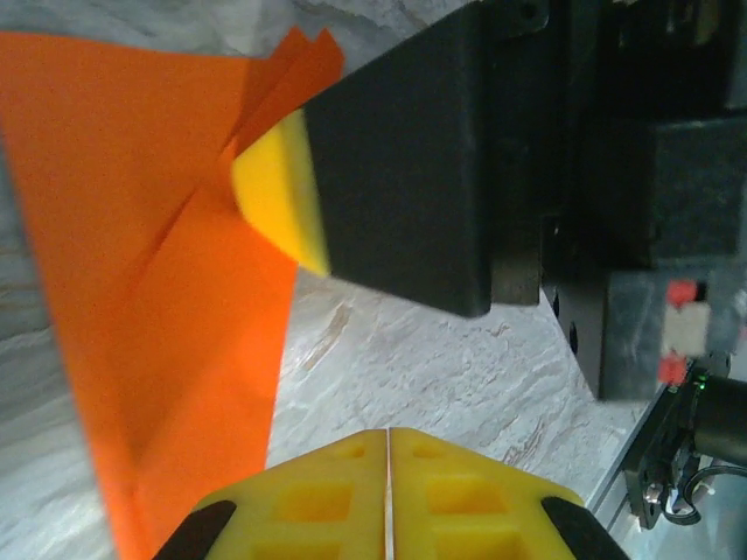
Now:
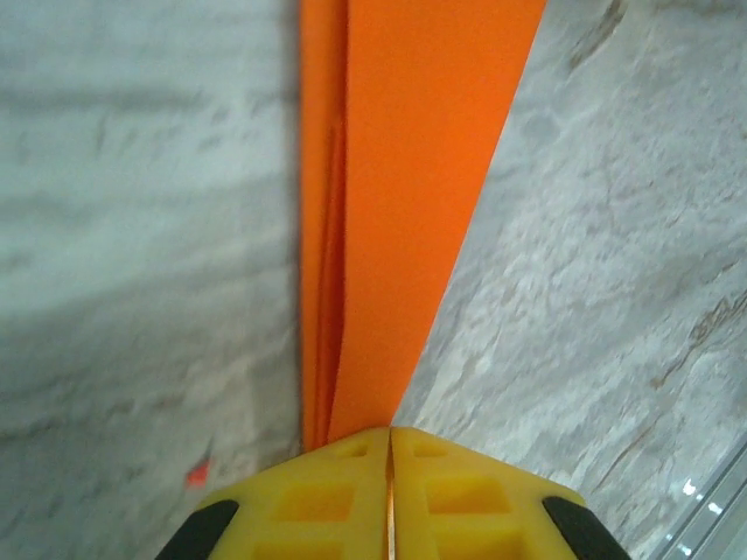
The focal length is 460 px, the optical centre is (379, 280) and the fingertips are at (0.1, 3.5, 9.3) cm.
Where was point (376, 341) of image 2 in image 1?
out of view
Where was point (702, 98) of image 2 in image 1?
[443, 330]
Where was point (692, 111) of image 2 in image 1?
[436, 342]
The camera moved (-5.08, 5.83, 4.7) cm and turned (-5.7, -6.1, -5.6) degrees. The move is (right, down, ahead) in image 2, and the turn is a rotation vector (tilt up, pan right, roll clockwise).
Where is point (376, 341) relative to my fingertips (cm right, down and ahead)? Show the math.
Same point in image 1: out of view, so can't triangulate
Depth: about 8.5 cm
Right of the camera = (x - centre x) * depth / focal length = (376 - 379) * 8.5 / 460 = -0.1 cm
Down from the camera = (y - centre y) * depth / focal length = (341 - 280) * 8.5 / 460 = 1.1 cm
From the fingertips = (right, down, depth) - fingertips = (-0.1, 1.1, 8.5) - (0.1, 3.5, 9.3) = (-0.2, -2.4, -0.8) cm
Is that point where the fingertips would close? no
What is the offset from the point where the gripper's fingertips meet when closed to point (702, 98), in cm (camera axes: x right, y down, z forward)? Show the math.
Same point in image 1: (443, 330)
Lens distortion: small
Without the rotation = (443, 330) rotated by (5.7, 6.1, 5.6) degrees = (490, 293)
Disparity in x = 490 - 702 = -212 px
Pixels from centre = 490 - 379 = 111 px
Depth = (focal length * move right - pixels from centre * move ahead) / disparity = (460 * (-5.08) - 111 * 4.7) / (-212) = (-2336.8 - 521.7) / (-212) = -2858.5 / (-212) = 13.5 cm
Right of the camera = (x - centre x) * depth / focal length = (702 - 379) * 13.5 / 460 = 9.5 cm
Down from the camera = (y - centre y) * depth / focal length = (98 - 280) * 13.5 / 460 = -5.3 cm
From the fingertips = (right, down, depth) - fingertips = (9.5, -5.3, 13.5) - (0.1, 3.5, 9.3) = (9.4, -8.8, 4.2) cm
Is that point where the fingertips would close? no
